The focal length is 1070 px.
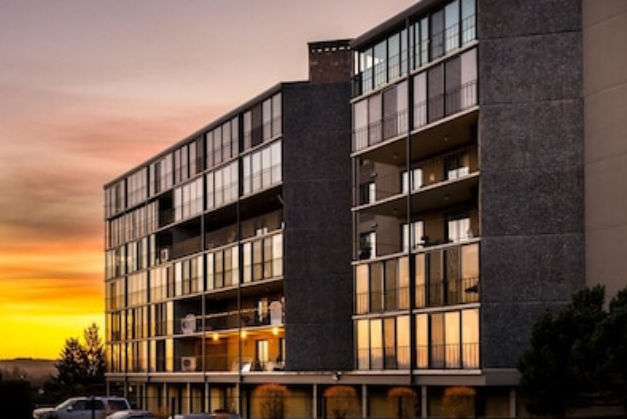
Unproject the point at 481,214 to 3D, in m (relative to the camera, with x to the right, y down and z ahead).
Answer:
(7.84, 0.22, 49.96)

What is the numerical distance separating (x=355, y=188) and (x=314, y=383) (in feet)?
38.3

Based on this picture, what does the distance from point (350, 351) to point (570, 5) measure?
2424 cm

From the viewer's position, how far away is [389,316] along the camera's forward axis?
5578 cm

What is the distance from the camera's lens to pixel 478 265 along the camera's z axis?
4995cm

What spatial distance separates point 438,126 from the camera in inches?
2088

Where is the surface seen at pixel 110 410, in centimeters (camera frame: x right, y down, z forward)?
(-1117, 1104, 5901)

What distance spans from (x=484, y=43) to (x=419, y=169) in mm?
10288

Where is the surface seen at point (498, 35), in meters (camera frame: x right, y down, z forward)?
(8.71, -8.14, 50.50)

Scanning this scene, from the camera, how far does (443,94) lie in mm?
53060

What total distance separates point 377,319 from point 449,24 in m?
15.7

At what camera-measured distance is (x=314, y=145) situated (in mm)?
65675

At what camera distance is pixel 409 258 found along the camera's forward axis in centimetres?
5520

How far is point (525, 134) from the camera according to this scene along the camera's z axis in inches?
1963

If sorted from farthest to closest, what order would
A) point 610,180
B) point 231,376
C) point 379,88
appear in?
point 231,376
point 379,88
point 610,180

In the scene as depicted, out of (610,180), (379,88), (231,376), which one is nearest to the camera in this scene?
(610,180)

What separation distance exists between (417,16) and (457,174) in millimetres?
8565

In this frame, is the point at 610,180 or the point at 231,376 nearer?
the point at 610,180

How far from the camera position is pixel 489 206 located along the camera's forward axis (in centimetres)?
4978

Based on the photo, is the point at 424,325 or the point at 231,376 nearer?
the point at 424,325

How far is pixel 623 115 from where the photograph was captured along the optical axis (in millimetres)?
47417

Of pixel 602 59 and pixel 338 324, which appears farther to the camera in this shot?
pixel 338 324

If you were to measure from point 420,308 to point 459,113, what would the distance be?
9.88 meters
